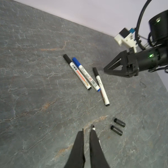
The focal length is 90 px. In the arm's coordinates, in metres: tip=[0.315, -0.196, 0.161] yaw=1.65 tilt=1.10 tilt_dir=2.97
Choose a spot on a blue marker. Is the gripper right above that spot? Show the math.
Blue marker: pixel (90, 79)
Going straight down, the gripper lands at: (53, 143)
Error right in the picture ≈ 0.088 m
Error up in the picture ≈ 0.173 m
Picture right, in the arm's axes = (cos(yaw), sin(yaw)) = (cos(1.65), sin(1.65)) = (-0.079, 0.997)
Picture up, in the arm's axes = (-sin(yaw), cos(yaw)) = (-0.997, -0.079)
Move = error right × picture right + error up × picture up = 0.088 × (-0.079, 0.997) + 0.173 × (-0.997, -0.079) = (-0.179, 0.074) m
Goal = tip + move = (0.315, -0.196) + (-0.179, 0.074) = (0.136, -0.122) m
Distance to move = √((-0.179)² + 0.074²) = 0.194 m
Lined up (within 0.02 m)? 0.194 ≥ 0.02, so no
